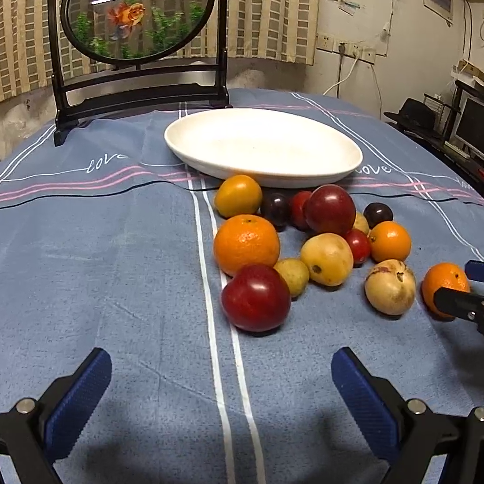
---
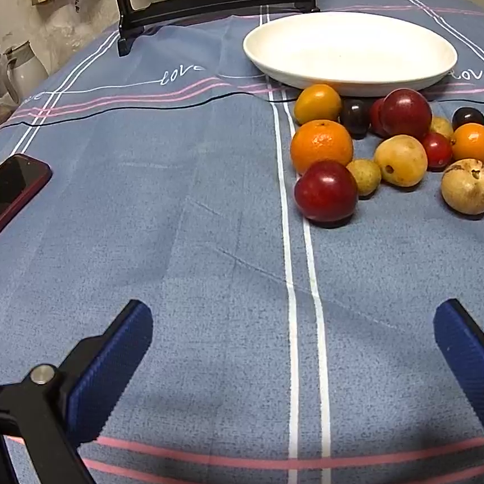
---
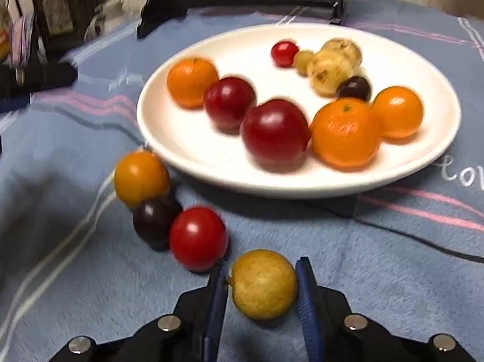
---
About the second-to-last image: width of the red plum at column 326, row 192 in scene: 1.5 in
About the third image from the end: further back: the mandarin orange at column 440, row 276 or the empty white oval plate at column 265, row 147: The empty white oval plate
